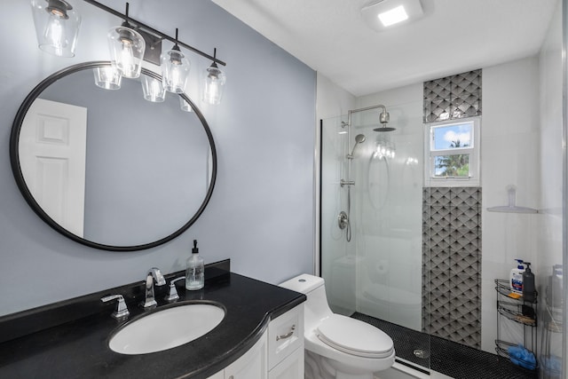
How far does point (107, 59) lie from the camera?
113cm

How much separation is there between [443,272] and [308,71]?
222 cm

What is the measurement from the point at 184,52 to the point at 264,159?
0.78 metres

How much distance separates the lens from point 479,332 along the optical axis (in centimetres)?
236

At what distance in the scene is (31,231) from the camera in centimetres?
93

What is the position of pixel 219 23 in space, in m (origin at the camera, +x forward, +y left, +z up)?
(1.58, 0.38, 0.97)

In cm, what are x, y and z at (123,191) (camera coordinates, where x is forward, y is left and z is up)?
(117, 70, -1)

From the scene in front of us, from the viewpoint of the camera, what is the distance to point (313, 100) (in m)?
2.39

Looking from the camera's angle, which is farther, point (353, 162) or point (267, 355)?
point (353, 162)

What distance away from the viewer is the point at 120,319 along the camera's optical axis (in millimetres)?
1029

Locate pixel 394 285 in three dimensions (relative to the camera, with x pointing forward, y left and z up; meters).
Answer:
(2.33, -0.96, -0.83)

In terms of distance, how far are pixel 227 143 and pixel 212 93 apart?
0.30 meters

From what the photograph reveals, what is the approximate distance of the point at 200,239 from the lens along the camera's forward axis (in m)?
1.47

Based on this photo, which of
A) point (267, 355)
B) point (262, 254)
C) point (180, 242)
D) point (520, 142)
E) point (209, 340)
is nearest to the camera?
point (209, 340)

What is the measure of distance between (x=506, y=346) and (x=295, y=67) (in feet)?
9.44

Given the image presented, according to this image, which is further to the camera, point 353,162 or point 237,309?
point 353,162

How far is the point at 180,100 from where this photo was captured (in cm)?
137

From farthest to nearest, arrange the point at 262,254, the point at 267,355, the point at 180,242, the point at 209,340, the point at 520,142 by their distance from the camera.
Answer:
1. the point at 520,142
2. the point at 262,254
3. the point at 180,242
4. the point at 267,355
5. the point at 209,340

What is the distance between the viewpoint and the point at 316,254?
2414mm

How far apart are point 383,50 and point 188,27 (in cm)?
143

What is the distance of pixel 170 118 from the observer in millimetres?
1340

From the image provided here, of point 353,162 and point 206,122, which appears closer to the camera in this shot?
point 206,122

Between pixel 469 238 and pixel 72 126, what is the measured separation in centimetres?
292
